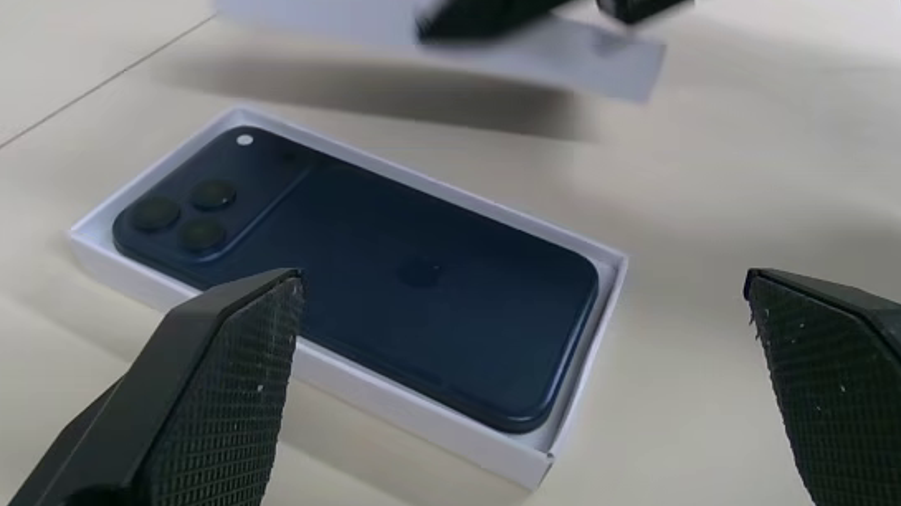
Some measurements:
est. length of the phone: 15.8cm.
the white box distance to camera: 17.8cm.
